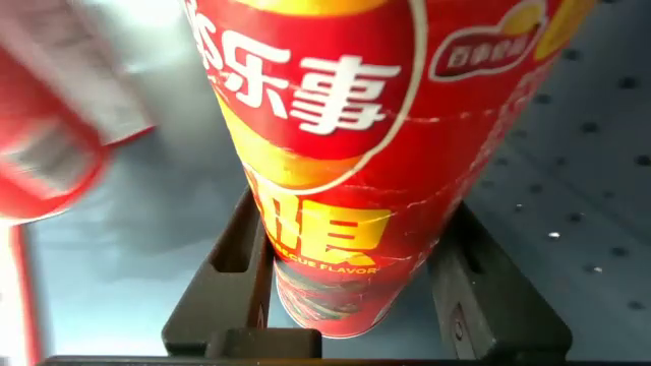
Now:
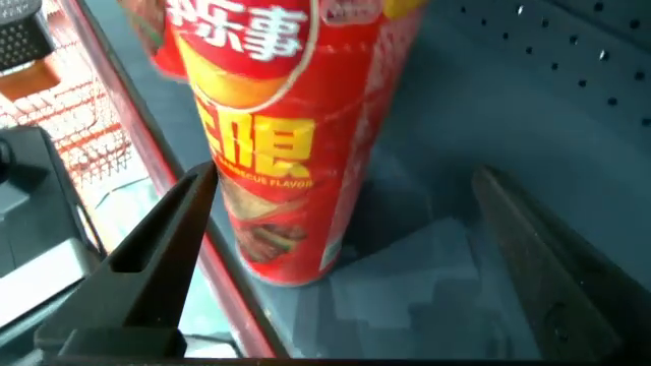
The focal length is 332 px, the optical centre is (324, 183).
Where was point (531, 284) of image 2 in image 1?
on the gripper
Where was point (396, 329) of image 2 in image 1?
out of view
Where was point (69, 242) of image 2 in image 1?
out of view
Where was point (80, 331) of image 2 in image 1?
on the gripper
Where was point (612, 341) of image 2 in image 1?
on the gripper
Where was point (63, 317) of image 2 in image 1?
on the gripper
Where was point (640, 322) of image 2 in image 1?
on the gripper
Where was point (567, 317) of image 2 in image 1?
on the gripper
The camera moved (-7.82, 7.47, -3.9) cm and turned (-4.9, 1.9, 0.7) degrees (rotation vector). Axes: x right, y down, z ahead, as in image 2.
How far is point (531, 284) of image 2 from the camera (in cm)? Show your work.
In image 1: it moves with the camera, so can't triangulate
Depth by eye ≈ 8.7 cm
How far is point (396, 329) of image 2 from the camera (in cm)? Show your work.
In image 1: out of view, so can't triangulate
Depth by eye ≈ 19.6 cm
